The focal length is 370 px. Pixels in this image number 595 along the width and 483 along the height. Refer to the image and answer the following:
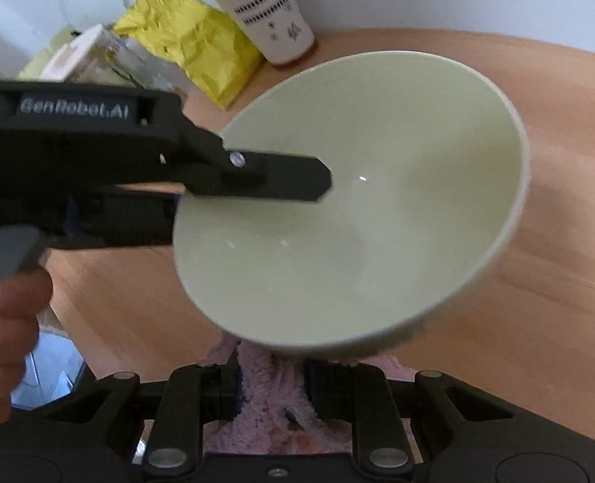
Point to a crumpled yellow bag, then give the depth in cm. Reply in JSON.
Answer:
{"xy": [193, 45], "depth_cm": 43.2}

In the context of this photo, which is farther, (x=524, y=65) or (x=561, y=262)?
(x=524, y=65)

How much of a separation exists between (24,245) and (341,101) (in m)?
0.153

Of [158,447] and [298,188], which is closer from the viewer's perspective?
[158,447]

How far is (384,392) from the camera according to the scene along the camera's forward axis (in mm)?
81

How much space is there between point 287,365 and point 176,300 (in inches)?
10.42

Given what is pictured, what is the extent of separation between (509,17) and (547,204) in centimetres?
20.6

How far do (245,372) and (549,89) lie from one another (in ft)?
1.073

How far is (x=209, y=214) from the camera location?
0.155 metres

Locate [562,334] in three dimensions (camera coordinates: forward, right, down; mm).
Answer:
(183, 160, 52)

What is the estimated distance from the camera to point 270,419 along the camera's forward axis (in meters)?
0.093

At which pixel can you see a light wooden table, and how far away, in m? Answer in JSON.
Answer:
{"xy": [585, 196], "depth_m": 0.209}

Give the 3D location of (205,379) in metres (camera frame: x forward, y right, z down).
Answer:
(0.094, -0.024, 0.036)

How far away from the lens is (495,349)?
0.200 m

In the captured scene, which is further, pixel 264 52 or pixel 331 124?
pixel 264 52

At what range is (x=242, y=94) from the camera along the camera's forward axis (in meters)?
0.465

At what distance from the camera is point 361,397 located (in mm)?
79

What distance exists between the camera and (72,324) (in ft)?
1.395

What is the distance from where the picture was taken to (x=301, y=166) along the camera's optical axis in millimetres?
159
